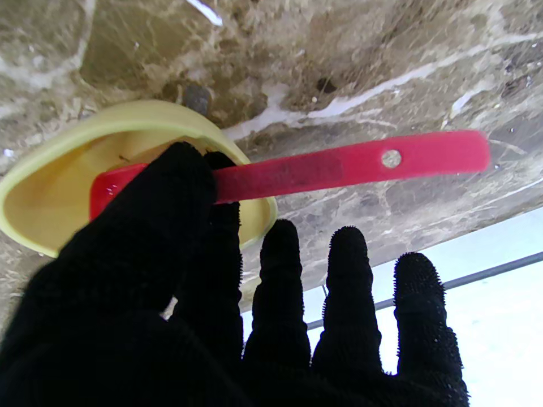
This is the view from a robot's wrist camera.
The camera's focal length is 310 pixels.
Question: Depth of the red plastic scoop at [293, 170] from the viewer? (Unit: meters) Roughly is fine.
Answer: Roughly 0.11 meters.

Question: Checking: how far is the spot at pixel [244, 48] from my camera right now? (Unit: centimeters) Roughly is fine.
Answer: 12 centimeters from the camera.

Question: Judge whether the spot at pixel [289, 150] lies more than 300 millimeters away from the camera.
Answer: No

